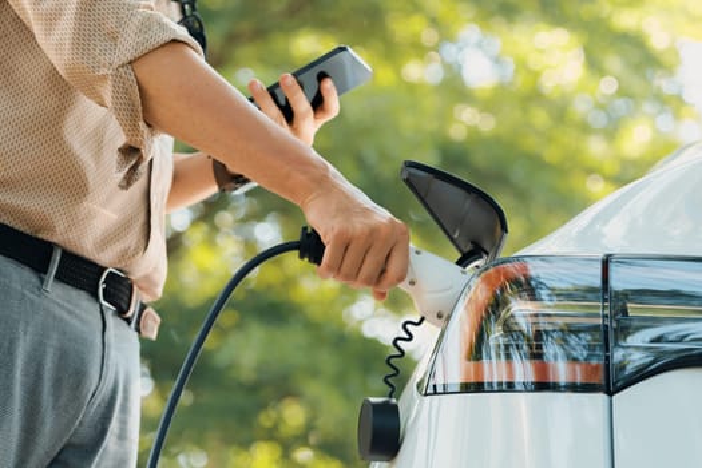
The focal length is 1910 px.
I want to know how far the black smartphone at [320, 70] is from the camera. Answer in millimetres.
Roughly 2394mm from the viewpoint.
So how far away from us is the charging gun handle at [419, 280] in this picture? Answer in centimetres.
Somewhere near 196.3cm.
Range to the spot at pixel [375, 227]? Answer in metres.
Around 1.882m.
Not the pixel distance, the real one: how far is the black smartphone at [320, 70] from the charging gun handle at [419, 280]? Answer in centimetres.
I'd say 51.1cm.
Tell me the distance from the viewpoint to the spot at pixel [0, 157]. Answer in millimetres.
Depth: 2076mm.
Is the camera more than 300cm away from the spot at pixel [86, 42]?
Nope
